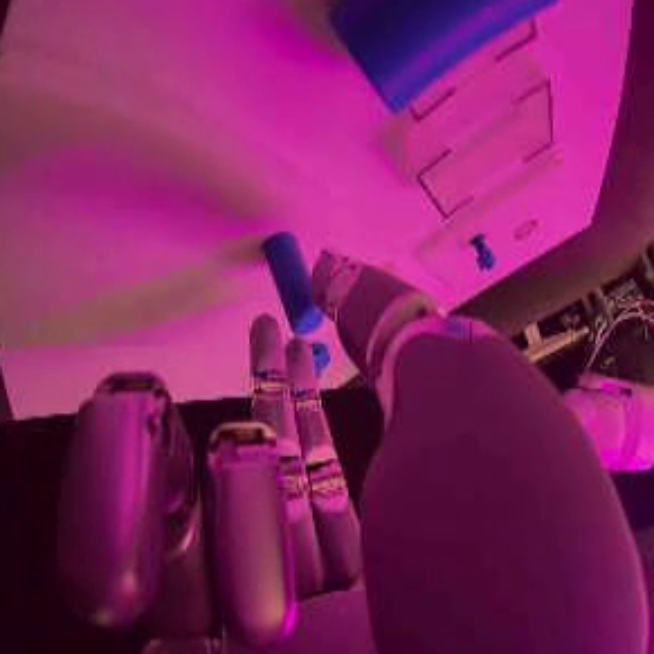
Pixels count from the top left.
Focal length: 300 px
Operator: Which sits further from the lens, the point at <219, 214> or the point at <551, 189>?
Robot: the point at <551, 189>
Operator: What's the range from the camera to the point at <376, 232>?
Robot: 18.0cm
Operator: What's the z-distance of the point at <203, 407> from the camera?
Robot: 28.6cm
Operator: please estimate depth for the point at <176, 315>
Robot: 16.8cm
